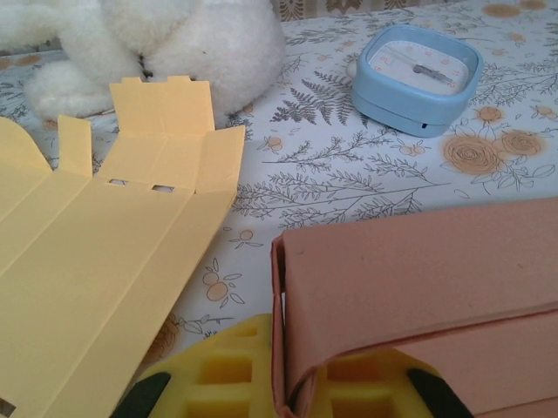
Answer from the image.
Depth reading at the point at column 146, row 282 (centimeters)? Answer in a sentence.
It's roughly 18.7 centimetres from the lens.
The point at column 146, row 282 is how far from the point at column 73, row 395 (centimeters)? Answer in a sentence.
It's about 6.0 centimetres.
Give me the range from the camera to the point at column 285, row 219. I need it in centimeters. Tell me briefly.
Looks like 23.2 centimetres.
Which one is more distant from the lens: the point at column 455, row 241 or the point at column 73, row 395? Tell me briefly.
The point at column 73, row 395, I'd say.
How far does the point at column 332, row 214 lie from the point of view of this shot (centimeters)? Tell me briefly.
Roughly 23.2 centimetres.
